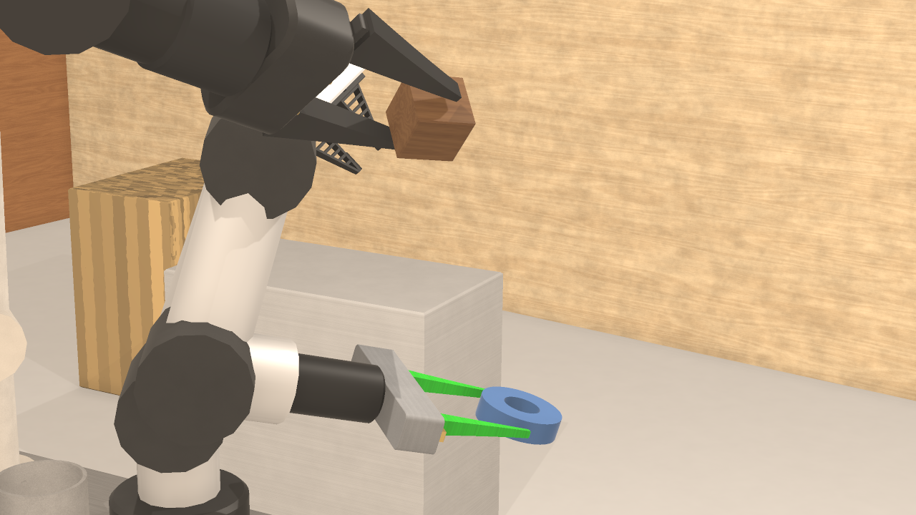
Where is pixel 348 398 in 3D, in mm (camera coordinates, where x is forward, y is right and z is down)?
(1188, -86, 111)

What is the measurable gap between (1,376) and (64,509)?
6.98 inches

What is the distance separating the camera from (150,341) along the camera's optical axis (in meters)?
1.143

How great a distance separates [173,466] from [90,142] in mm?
4577

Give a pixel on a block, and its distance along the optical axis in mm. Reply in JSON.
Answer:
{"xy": [429, 123], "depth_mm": 1005}

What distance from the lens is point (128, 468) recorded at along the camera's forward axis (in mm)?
3416

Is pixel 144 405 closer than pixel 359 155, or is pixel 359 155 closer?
pixel 144 405

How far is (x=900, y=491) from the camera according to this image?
3.343 metres

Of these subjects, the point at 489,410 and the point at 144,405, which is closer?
the point at 144,405

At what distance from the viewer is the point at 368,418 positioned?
3.953ft

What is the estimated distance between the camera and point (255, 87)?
0.923 metres

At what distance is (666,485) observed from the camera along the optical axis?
11.023 ft

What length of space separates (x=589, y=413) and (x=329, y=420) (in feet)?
3.526

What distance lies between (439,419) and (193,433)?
0.621 ft

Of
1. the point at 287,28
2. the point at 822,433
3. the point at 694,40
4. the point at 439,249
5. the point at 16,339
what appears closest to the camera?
the point at 287,28

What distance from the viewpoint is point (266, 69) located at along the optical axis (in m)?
0.911

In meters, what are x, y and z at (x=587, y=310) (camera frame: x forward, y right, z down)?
(4.442, 0.383, 0.158)

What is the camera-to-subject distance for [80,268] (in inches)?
150.73
